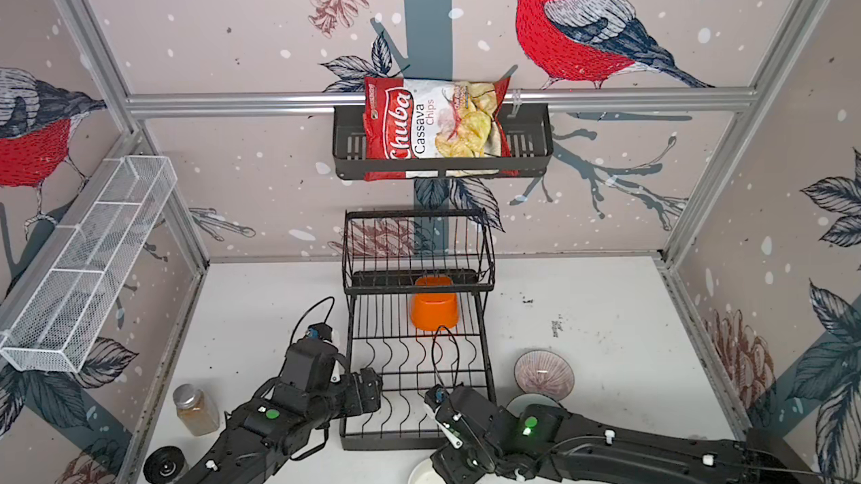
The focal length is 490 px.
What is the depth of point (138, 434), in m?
0.992
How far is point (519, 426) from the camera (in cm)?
60.2
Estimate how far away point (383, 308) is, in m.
1.105
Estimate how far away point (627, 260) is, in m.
1.226
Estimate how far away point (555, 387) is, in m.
0.966
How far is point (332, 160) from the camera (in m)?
0.894
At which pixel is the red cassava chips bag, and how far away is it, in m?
(415, 129), 0.888 m
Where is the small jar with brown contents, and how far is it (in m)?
(193, 408), 0.872 m
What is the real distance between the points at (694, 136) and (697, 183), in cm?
13.0
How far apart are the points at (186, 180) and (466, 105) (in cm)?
62.3
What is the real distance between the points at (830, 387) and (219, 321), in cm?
116.1
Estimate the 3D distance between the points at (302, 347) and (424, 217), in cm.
63.4
